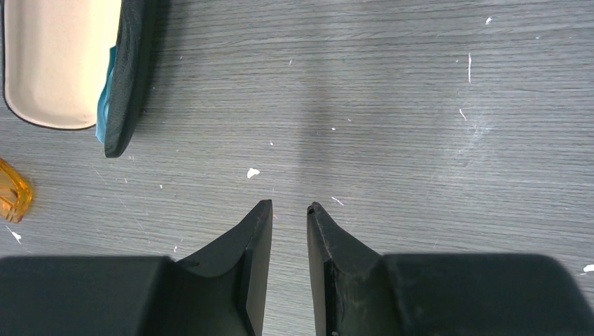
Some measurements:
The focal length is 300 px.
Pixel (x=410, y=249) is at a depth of 21.1 cm.
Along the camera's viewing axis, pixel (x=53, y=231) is 29.6 cm out.
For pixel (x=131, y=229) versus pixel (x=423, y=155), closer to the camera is pixel (x=423, y=155).
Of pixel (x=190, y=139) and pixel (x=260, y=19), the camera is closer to pixel (x=260, y=19).
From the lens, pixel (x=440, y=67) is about 17.6 cm away.
